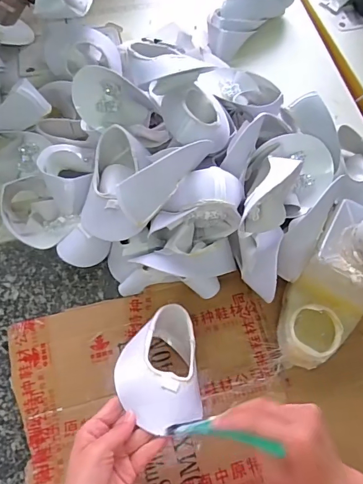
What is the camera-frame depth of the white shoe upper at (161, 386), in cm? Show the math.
Edges: (154, 314), (167, 435)
True size parallel to the image plane: about 15.0 cm
Size in pixels = sqrt((167 - 154)^2 + (435 - 314)^2) = 122 px
Focal length: about 410 px
Distance = focal length * true size / size in pixels = 410 * 15.0 / 122 = 50.4 cm
